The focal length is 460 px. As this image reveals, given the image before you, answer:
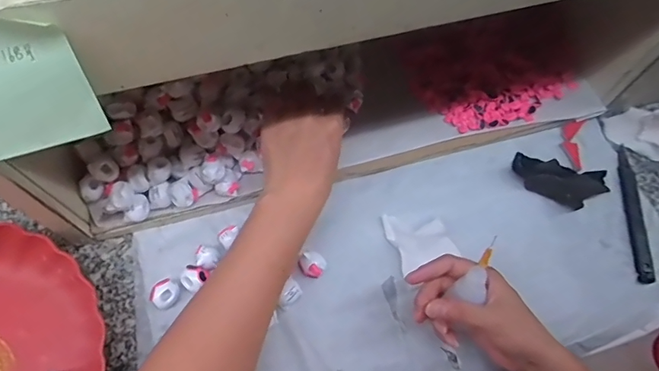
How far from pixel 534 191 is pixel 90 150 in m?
0.44

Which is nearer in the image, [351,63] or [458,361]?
[458,361]

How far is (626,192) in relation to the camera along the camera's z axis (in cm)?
48.5

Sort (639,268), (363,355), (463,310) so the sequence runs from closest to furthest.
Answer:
(463,310), (363,355), (639,268)

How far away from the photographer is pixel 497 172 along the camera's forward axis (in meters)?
0.49

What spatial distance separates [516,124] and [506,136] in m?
0.02

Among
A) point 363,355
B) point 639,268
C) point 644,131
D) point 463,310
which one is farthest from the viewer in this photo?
point 644,131

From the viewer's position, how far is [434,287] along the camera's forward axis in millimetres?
384

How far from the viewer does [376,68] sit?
0.50 meters

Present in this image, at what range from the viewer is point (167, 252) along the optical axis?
17.11 inches

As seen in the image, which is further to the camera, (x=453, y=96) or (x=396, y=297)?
(x=453, y=96)

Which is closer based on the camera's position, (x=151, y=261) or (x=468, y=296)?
(x=468, y=296)

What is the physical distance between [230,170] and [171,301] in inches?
5.11

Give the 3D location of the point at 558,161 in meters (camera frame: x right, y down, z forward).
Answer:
(0.250, -0.026, 0.499)

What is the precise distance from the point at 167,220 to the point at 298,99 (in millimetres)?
175

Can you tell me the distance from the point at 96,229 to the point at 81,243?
3.0 centimetres

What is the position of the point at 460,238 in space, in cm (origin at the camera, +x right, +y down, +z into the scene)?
(12.8, 5.1, 44.7)

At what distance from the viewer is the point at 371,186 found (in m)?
0.47

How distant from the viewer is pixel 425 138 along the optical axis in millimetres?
494

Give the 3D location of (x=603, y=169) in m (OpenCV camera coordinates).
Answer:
(0.293, -0.017, 0.490)

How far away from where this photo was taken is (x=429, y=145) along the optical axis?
1.587 feet

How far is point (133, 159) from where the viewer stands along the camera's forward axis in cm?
42.0

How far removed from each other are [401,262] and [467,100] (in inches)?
7.57
